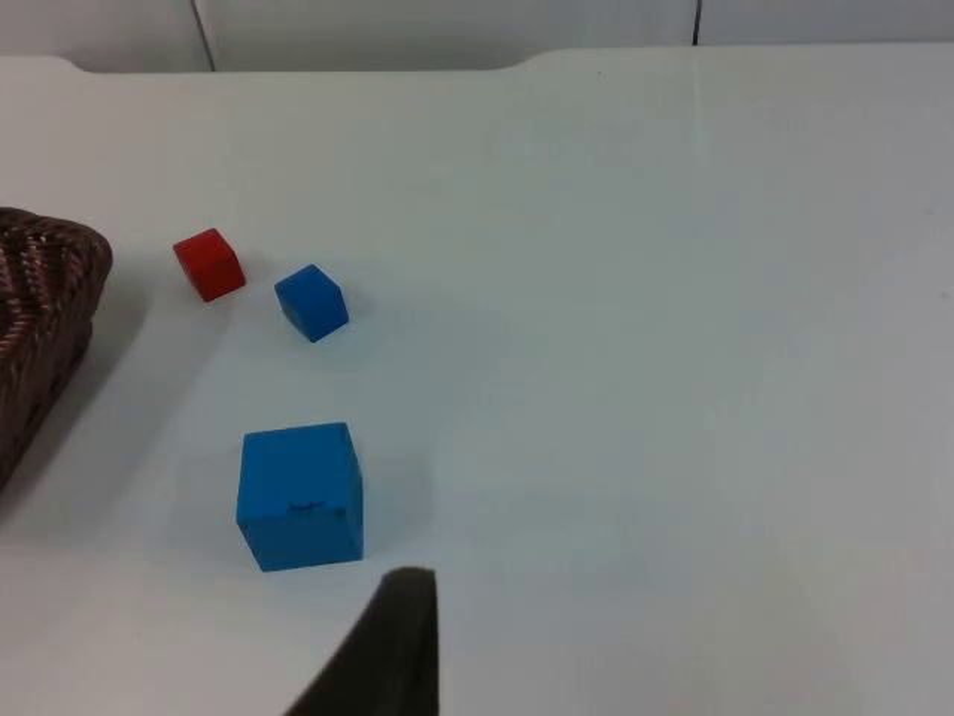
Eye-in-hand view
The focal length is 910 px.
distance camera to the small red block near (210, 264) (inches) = 22
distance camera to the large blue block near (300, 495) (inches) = 16
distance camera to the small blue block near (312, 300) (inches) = 21
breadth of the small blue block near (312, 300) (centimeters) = 4
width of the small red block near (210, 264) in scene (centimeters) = 3
